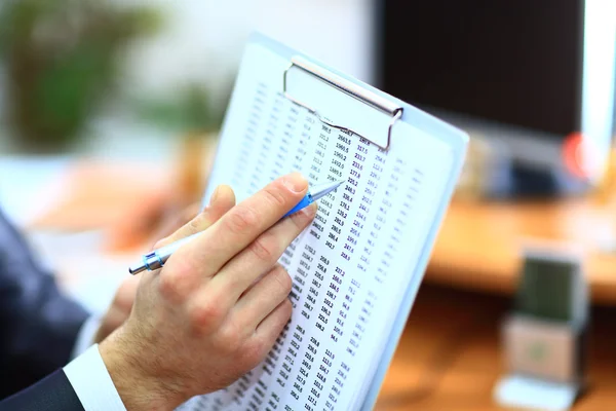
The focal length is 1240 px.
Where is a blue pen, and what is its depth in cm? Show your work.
Location: (169, 249)
Endpoints: (128, 269), (342, 181)
Size in the image = √((342 - 128)² + (269 - 181)²) = 231 px
Physical size ≈ 14.9 cm
Distance from the camera = focal length × physical size / size in the image = 1240 × 14.9 / 231 = 80.0 cm
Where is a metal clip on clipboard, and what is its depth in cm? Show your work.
Location: (347, 90)
Endpoints: (286, 69), (394, 123)
Size in the image = √((394 - 286)² + (123 - 69)²) = 121 px
Physical size ≈ 7.8 cm
Distance from the camera = focal length × physical size / size in the image = 1240 × 7.8 / 121 = 79.9 cm
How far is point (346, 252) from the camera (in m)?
0.805
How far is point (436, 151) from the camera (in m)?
0.766
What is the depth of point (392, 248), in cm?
78.1
